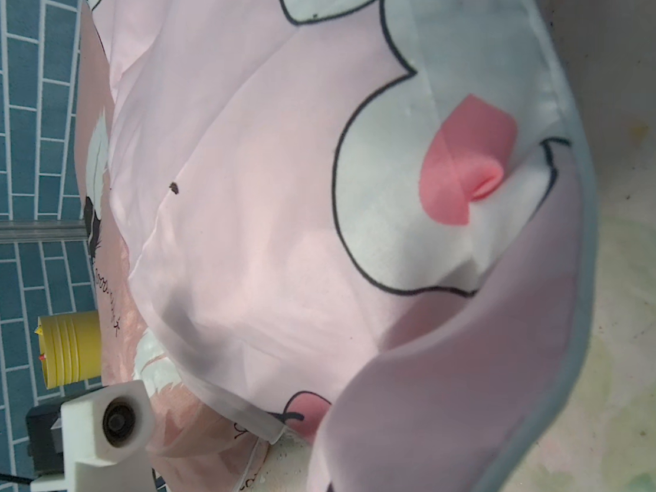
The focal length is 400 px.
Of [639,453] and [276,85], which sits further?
[639,453]

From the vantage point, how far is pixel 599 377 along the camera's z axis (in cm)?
18.1

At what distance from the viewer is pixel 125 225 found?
22.4 cm

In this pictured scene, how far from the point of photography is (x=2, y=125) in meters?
0.68

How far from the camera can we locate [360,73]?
98 mm

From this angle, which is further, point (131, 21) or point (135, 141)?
point (131, 21)

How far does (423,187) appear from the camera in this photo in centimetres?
9.1

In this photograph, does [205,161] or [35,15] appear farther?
[35,15]

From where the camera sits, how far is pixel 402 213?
95 millimetres

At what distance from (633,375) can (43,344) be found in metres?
0.78

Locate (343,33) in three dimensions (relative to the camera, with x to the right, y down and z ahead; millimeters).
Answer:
(4, -49, 102)

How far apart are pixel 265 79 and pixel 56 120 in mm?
760

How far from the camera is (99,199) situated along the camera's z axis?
0.59 m

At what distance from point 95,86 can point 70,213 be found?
459 mm

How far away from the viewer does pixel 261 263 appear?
13.3 cm

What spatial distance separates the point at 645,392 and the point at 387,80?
0.17 m

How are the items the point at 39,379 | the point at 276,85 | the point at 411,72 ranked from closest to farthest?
the point at 411,72 → the point at 276,85 → the point at 39,379

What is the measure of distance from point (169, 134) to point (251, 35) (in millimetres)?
67

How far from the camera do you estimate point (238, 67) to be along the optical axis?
0.13 metres

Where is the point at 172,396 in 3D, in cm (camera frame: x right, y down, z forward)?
(-16.0, 14.6, 41.1)

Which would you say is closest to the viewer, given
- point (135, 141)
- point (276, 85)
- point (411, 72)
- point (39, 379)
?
point (411, 72)

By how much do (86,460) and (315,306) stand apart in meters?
0.13

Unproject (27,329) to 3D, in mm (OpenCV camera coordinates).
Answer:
(-594, 156, 800)
